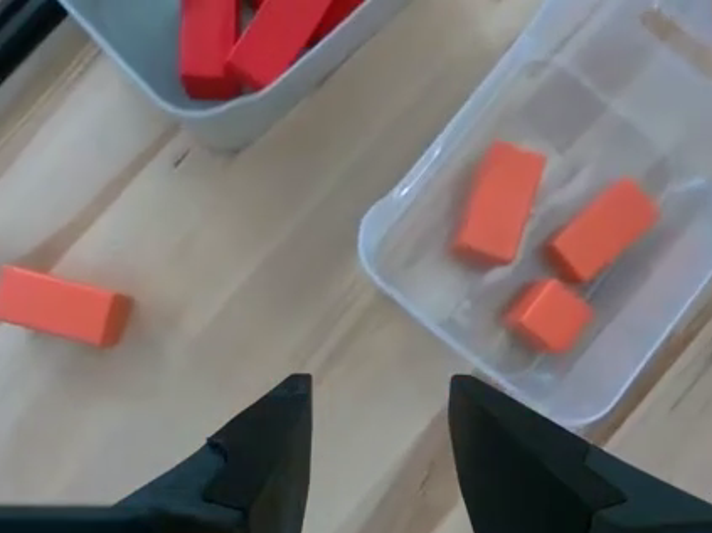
Input: Which way should the end effector shift to line up with the orange-red block located at (54, 305), left or right?
Output: Left
Input: Along the gripper's forward direction, how far do the fingertips have left to the orange-red block located at (54, 305) in centimeters?
Output: 16.9 centimeters
